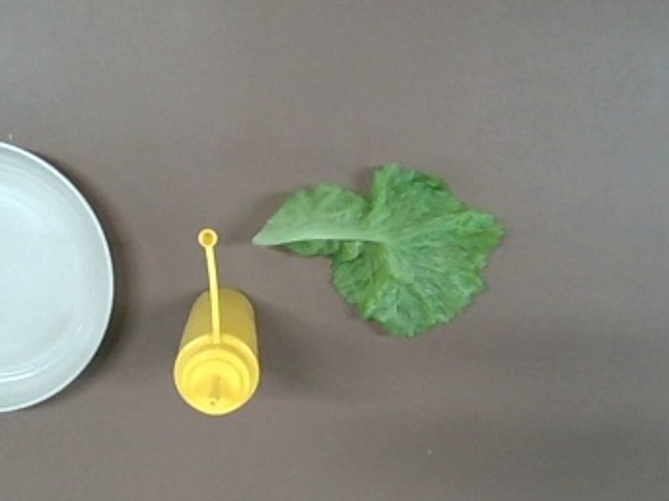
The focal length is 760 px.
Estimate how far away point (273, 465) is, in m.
0.58
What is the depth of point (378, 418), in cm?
57.4
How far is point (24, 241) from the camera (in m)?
0.55
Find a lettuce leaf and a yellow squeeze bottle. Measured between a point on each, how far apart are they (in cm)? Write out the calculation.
Lettuce leaf: at (405, 245), depth: about 53.0 cm
Yellow squeeze bottle: at (218, 362), depth: about 41.0 cm
Difference across the image: about 14.1 cm
Depth difference = 53.0 - 41.0 = 12.0 cm
Distance = sqrt(difference across the image^2 + depth difference^2) = sqrt(14.1^2 + 12.0^2) = 18.5 cm
